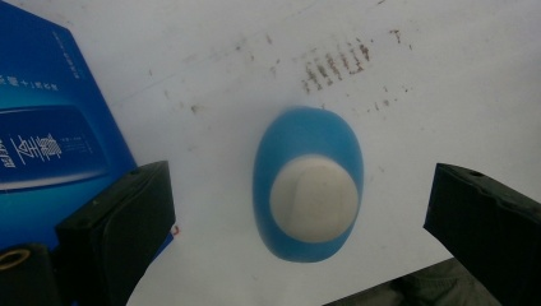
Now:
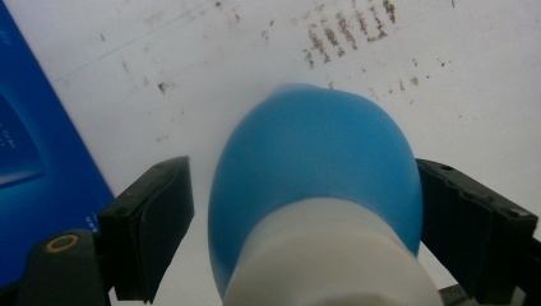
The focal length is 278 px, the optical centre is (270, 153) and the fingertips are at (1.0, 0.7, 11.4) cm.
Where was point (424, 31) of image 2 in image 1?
[390, 66]
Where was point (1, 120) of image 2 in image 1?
[84, 133]
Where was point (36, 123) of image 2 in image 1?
[101, 136]
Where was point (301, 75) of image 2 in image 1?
[301, 99]
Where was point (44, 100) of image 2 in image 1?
[105, 119]
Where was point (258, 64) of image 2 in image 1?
[268, 91]
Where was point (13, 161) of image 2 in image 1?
[86, 163]
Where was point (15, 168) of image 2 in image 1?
[88, 168]
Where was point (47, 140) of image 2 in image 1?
[108, 149]
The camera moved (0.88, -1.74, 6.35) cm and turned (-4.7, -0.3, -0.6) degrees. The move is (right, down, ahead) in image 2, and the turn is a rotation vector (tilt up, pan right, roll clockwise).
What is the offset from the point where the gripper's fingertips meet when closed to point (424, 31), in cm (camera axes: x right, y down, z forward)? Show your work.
Match in image 1: (390, 66)
Lens distortion: small
With the camera's turn undone = (390, 66) rotated by (4.7, 0.3, 0.6) degrees = (396, 41)
Parallax in x = 396 - 424 = -28 px
Pixels from centre = 396 - 270 = 126 px
Depth = (focal length * move right - pixels from centre * move ahead) / parallax = (278 * 0.88 - 126 * 6.35) / (-28) = (244.64 - 800.1) / (-28) = -555.46 / (-28) = 19.8 cm
Right of the camera: about 11.1 cm
Down from the camera: about -8.8 cm
Offset = (right, down, depth) - fingertips = (11.1, -8.8, 19.8) - (1.0, 0.7, 11.4) = (10.1, -9.5, 8.4) cm
Would the fingertips close on that exact spot? no
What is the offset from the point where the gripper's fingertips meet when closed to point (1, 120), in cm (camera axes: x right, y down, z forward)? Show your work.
Match in image 1: (84, 133)
Lens distortion: small
With the camera's turn undone = (84, 133) rotated by (4.7, 0.3, 0.6) degrees = (85, 108)
Parallax in x = 85 - 1 = 84 px
Pixels from centre = 85 - 270 = -185 px
Depth = (focal length * move right - pixels from centre * move ahead) / parallax = (278 * 0.88 - (-185) * 6.35) / 84 = (244.64 - (-1174.75)) / 84 = 1419.39 / 84 = 16.9 cm
Right of the camera = (x - centre x) * depth / focal length = (1 - 270) * 16.9 / 278 = -16.4 cm
Down from the camera = (y - centre y) * depth / focal length = (120 - 153) * 16.9 / 278 = -2.0 cm
Offset = (right, down, depth) - fingertips = (-16.4, -2.0, 16.9) - (1.0, 0.7, 11.4) = (-17.4, -2.7, 5.5) cm
Would the fingertips close on that exact spot? no
